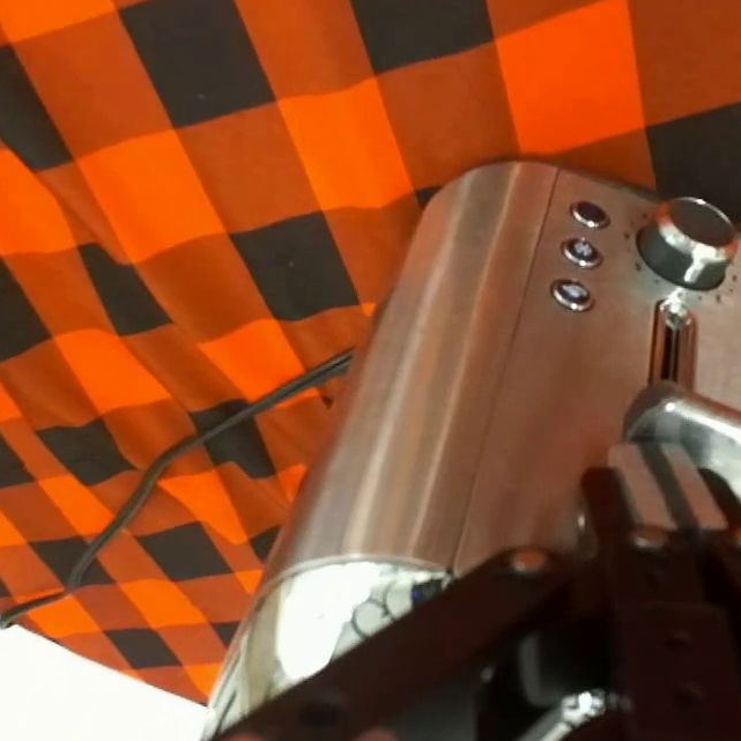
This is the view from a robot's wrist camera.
From the viewpoint of this photo, the metal lever at [732, 441] is 18 centimetres away.
The distance separating the metal lever at [732, 441] and the round knob at [691, 239] is roughly 8 centimetres.
The camera's distance to the round knob at [691, 239] comes out to 24 centimetres.
